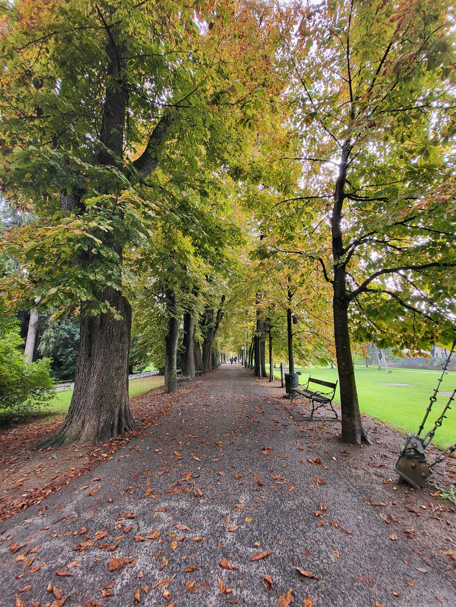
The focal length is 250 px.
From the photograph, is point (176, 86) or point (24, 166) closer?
point (24, 166)

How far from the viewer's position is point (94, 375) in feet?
17.0

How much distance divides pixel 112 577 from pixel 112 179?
5104 mm

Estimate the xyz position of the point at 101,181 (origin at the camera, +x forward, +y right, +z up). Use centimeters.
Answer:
(412, -210, 204)

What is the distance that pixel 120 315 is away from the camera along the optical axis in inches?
180

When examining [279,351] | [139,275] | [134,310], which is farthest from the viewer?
[279,351]

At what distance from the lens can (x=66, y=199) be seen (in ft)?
17.1

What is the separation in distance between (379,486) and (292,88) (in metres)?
7.41

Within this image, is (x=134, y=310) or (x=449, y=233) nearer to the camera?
(x=449, y=233)

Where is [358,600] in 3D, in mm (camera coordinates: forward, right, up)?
(1937, 1016, -2324)

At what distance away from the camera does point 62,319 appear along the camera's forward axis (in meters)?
4.24

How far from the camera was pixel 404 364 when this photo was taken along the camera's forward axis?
59.7 meters

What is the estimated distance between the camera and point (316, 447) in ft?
16.1

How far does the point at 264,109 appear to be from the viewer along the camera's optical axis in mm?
5410

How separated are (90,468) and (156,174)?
7511mm

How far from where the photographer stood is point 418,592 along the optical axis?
201 centimetres

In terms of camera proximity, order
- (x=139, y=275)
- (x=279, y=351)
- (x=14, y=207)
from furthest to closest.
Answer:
(x=279, y=351) → (x=139, y=275) → (x=14, y=207)

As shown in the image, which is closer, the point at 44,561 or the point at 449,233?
the point at 44,561

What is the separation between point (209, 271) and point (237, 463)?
6807 millimetres

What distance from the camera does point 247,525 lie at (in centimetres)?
279

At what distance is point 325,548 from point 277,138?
731 cm

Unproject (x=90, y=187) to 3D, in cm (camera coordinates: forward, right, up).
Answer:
(403, -222, 189)

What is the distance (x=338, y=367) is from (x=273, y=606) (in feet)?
13.5
